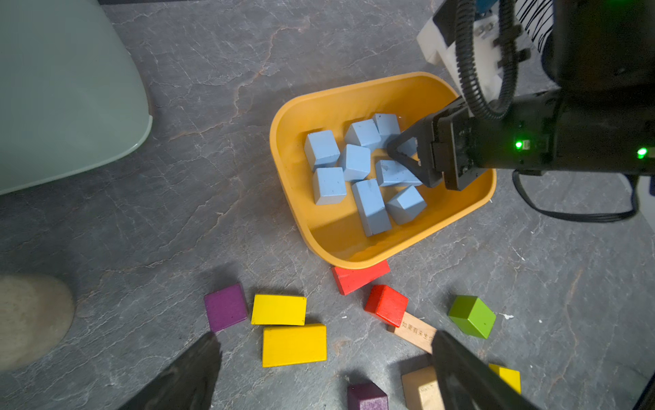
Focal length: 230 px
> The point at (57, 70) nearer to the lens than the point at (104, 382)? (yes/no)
yes
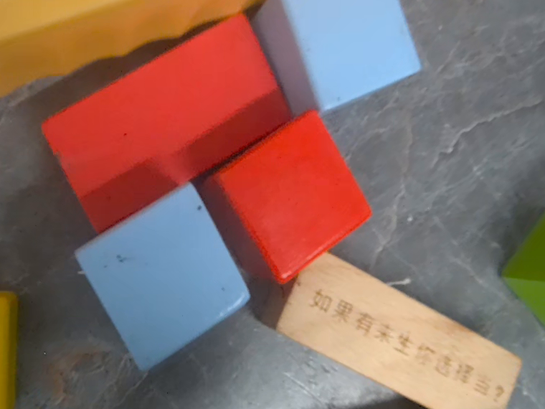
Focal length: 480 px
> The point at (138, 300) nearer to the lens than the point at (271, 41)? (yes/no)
yes
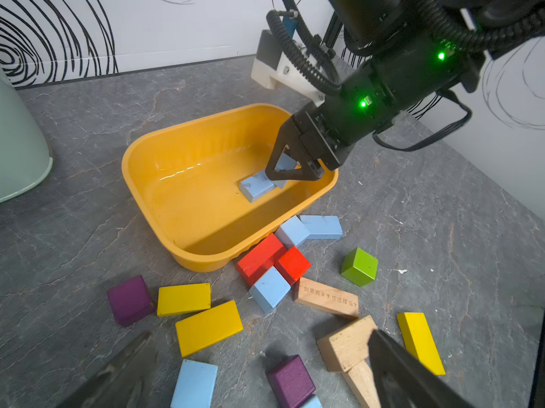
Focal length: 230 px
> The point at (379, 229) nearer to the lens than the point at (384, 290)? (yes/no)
no
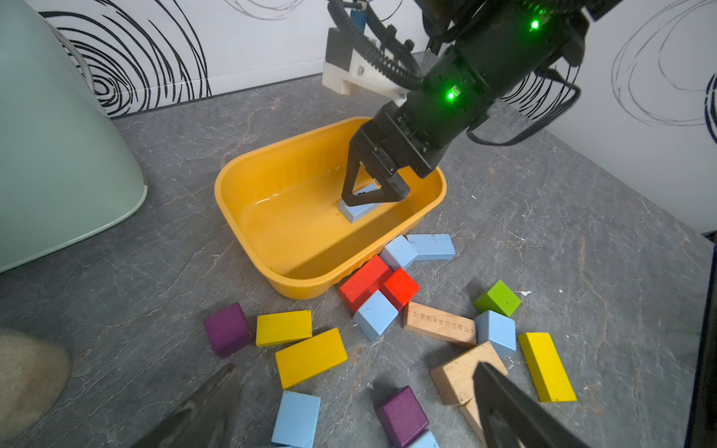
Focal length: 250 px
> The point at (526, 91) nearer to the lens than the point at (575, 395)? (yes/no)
no
